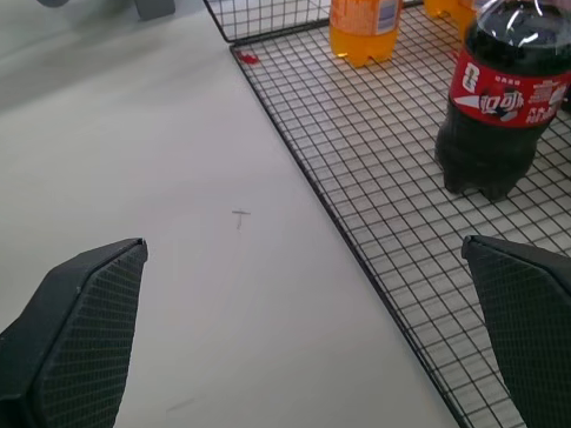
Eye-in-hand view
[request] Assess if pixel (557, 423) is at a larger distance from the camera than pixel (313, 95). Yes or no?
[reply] no
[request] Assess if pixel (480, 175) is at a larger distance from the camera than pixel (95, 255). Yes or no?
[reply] yes
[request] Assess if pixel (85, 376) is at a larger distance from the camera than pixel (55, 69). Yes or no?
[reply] no
